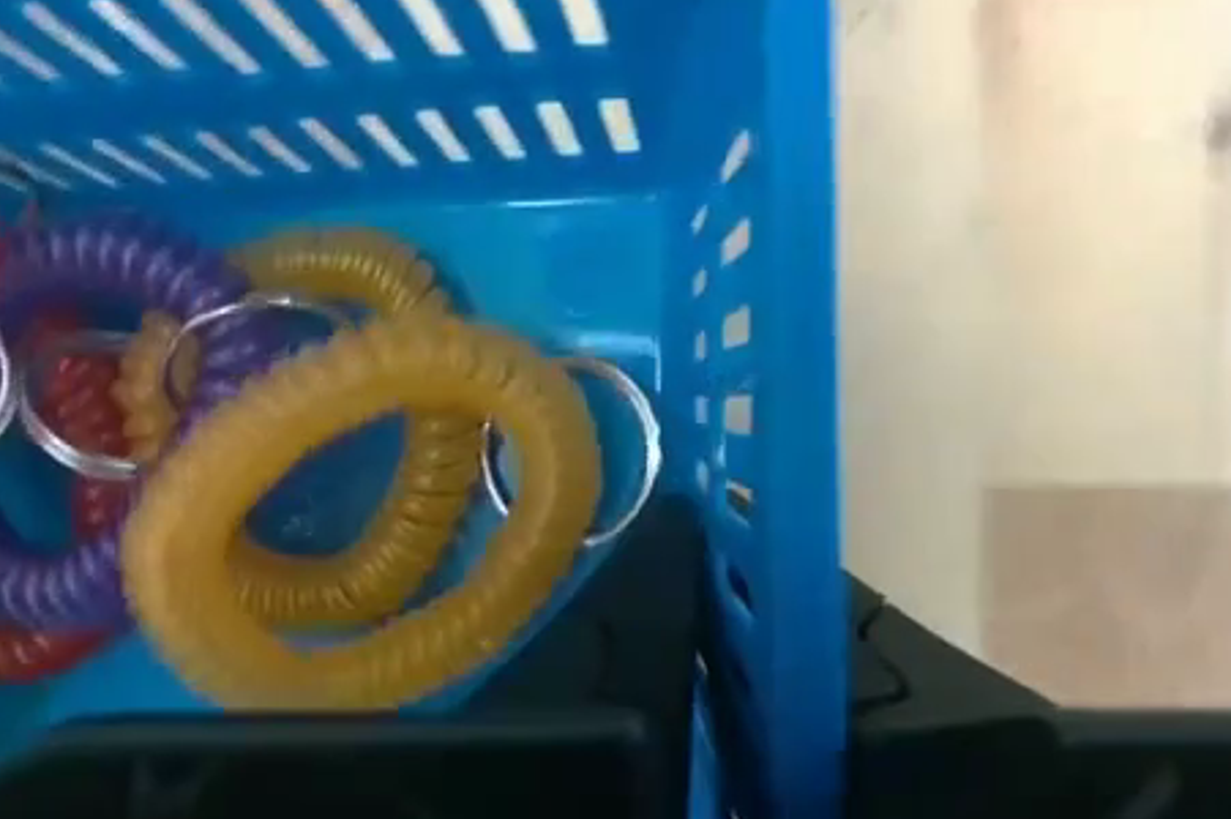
Give me the width of the yellow coil near <427, 364>, please.
Options: 3.8 cm | 5.7 cm | 8.6 cm | 2.5 cm
Answer:
5.7 cm
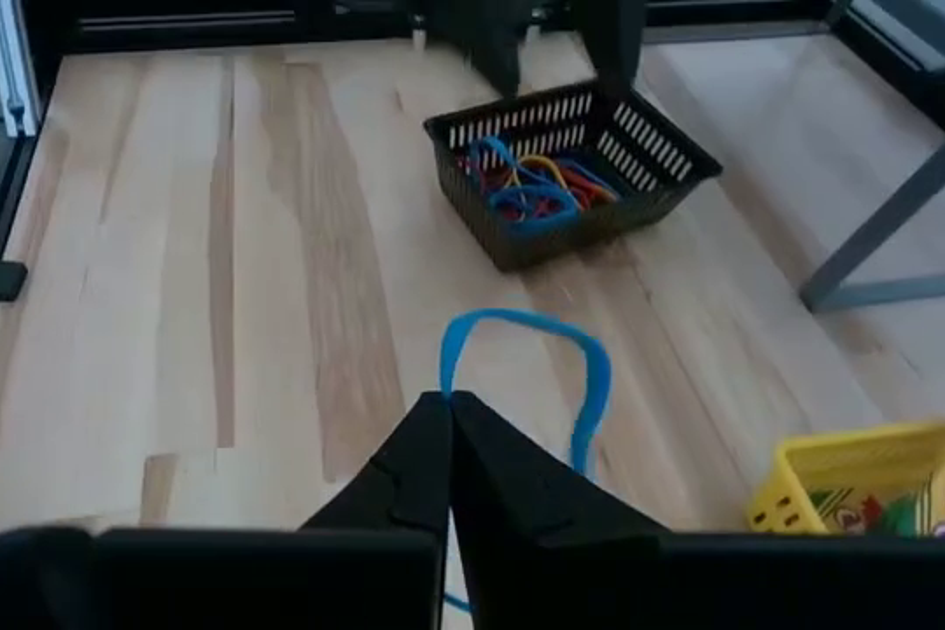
Give me the width of the black bin near <569, 119>, please.
Options: 7.5 cm | 15.7 cm
Answer:
15.7 cm
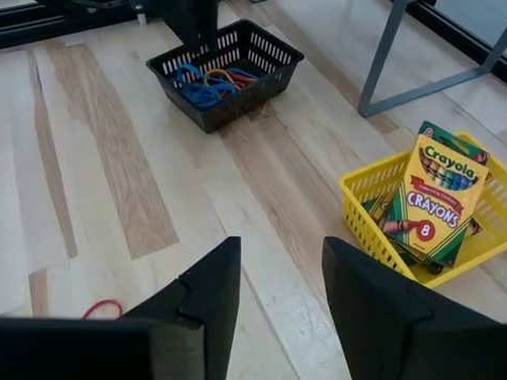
Give me the width of the crayon box near <431, 207>, please.
Options: 14.8 cm | 31.1 cm | 7.0 cm | 3.3 cm
Answer:
7.0 cm
